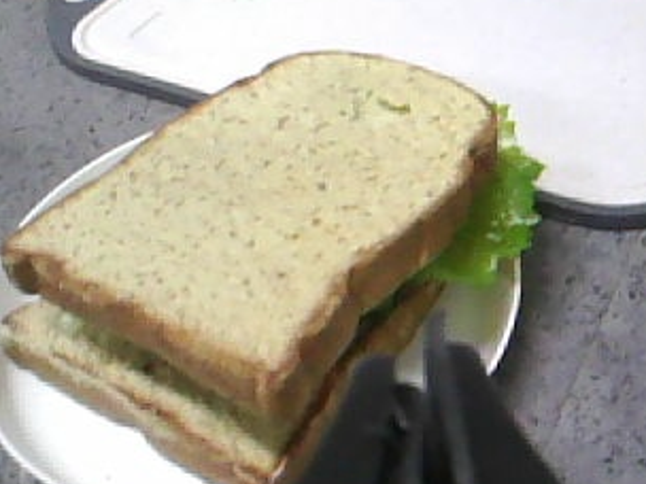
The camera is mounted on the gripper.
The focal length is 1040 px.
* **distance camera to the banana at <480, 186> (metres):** no banana visible
* **pixel <113, 115> range from camera (metres):** 0.47
* **sensor-to-pixel <489, 429> distance (metres):** 0.09
* **estimated depth of the bread at <256, 217> (metres):** 0.32
